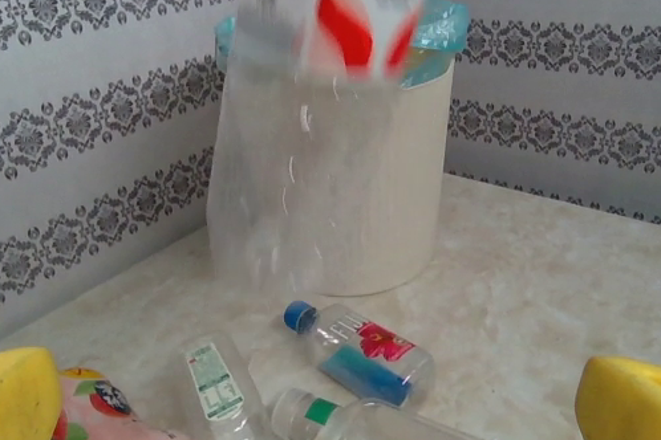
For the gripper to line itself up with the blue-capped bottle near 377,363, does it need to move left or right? right
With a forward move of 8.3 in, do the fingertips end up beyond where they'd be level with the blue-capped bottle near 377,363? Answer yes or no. no
